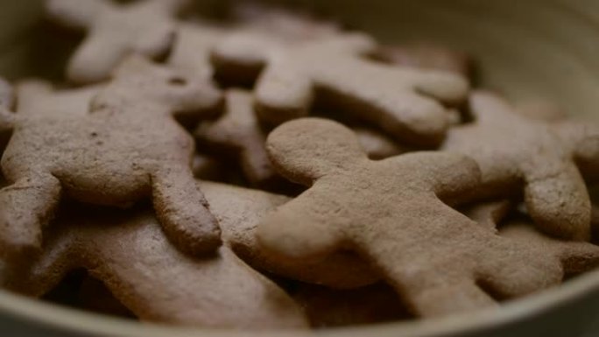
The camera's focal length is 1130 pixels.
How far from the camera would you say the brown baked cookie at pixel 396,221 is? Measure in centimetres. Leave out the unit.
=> 26.9
